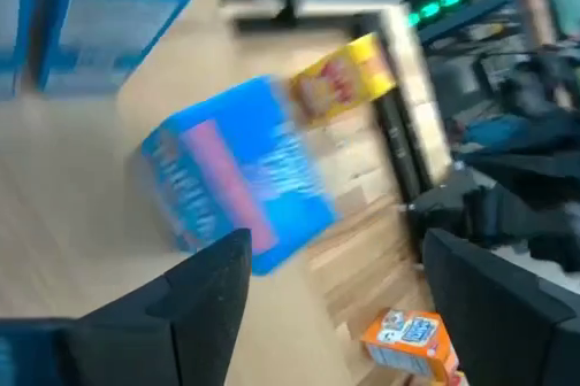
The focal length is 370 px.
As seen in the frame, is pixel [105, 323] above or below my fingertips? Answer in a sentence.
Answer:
Pixel [105, 323] appears below the fingertips in the frame.
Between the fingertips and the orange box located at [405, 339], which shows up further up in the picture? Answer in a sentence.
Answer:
The fingertips are further up in the picture.
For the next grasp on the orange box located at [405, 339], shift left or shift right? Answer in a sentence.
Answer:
Relative to my fingers, the orange box located at [405, 339] is on my right.
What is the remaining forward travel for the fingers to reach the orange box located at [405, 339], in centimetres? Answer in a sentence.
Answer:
For the fingertips to be even with the orange box located at [405, 339], the arm must advance 29.7 centimetres.
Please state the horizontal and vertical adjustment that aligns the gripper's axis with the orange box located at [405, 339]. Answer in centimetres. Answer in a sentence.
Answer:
It's 11.7 centimetres right and 31.0 centimetres down in the gripper's frame.
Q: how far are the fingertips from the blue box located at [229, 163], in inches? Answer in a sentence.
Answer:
Measured at the fingertips, my distance to the blue box located at [229, 163] is 3.2 inches.
